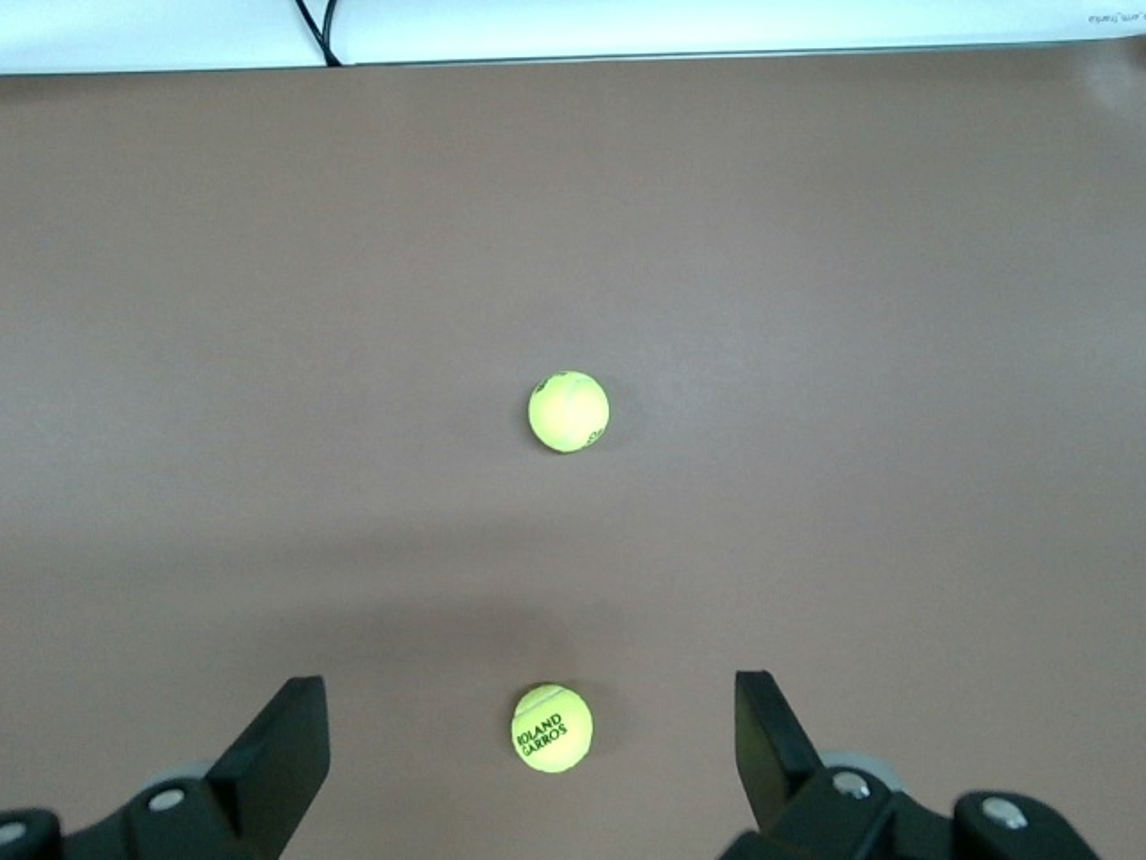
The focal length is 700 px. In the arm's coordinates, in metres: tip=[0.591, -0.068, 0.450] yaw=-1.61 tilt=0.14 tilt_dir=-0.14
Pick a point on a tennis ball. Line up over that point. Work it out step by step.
Tennis ball: pixel (550, 717)
Spot straight below the gripper: (554, 514)
Gap right in the image ~ -0.005 m
Gap up in the image ~ -0.158 m
Image right, in the arm's axes = (cos(yaw), sin(yaw)) = (cos(-1.61), sin(-1.61)) = (-0.039, -0.999)
Image up, in the arm's axes = (-sin(yaw), cos(yaw)) = (0.999, -0.039)
Move = gap right * image right + gap up * image up = -0.005 * (-0.039, -0.999) + (-0.158) * (0.999, -0.039) = (-0.158, 0.011) m
New position = tip + move = (0.591, -0.068) + (-0.158, 0.011) = (0.433, -0.057) m
Length of the move = sqrt((-0.158)**2 + 0.011**2) = 0.158 m
Already lined up (within 0.02 m)? 0.158 >= 0.02, so no
